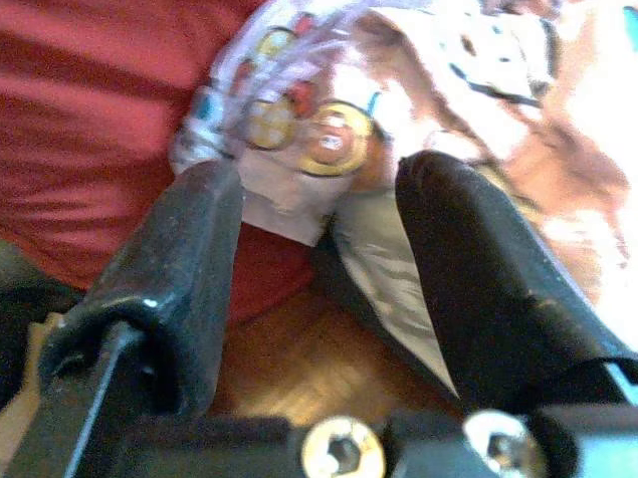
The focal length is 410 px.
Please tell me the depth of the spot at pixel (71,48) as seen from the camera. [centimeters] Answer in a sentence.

From the viewpoint of this photo, the spot at pixel (71,48) is 32.3 cm away.

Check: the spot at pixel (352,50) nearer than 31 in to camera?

Yes

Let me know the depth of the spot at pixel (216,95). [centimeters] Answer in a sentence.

Measured from the camera, the spot at pixel (216,95) is 43.6 cm away.

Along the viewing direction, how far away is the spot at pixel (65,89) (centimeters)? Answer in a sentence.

The camera is separated from the spot at pixel (65,89) by 34.5 cm.

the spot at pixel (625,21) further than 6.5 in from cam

Yes

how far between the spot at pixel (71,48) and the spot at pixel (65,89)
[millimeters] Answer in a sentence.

Between the spot at pixel (71,48) and the spot at pixel (65,89), the distance is 39 mm.

